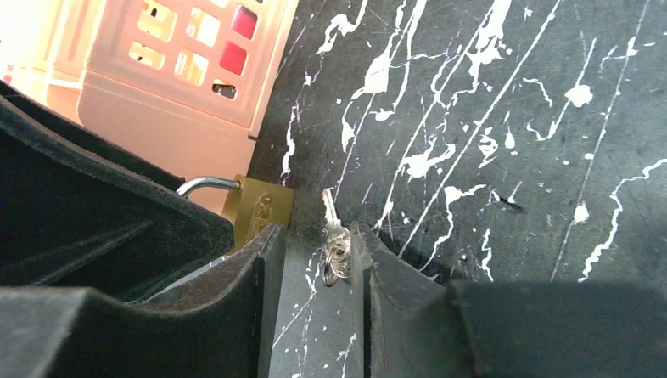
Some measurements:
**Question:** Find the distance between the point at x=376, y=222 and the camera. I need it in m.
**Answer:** Approximately 0.150 meters.

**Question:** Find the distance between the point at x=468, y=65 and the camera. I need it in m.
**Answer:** Approximately 0.136 meters.

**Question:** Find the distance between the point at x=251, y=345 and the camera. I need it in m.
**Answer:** Approximately 0.098 meters.

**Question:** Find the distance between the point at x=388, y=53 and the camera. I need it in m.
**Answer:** Approximately 0.162 meters.

